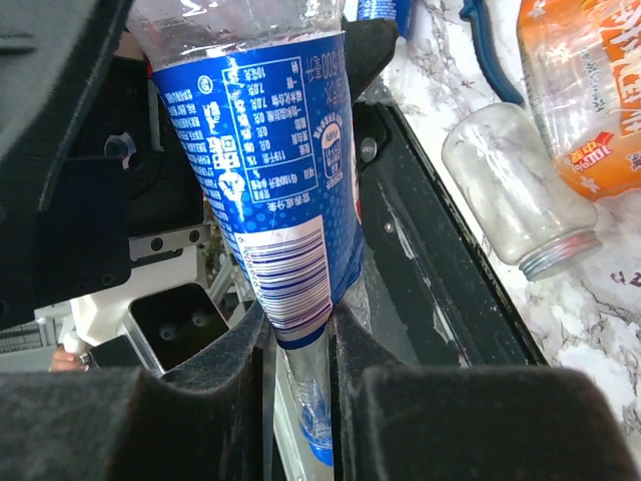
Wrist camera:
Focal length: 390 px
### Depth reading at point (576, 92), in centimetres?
23.8 cm.

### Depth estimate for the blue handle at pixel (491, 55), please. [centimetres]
34.0 cm.

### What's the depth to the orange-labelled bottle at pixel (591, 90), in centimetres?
23.1 cm.

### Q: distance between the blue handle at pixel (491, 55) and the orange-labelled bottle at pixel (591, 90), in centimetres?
13.2 cm.

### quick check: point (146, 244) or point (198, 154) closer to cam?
Point (198, 154).

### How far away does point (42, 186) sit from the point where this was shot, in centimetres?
9.4 cm.

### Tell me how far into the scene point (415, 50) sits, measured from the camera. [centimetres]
42.5 cm.

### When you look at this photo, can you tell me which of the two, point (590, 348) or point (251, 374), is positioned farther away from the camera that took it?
Point (590, 348).

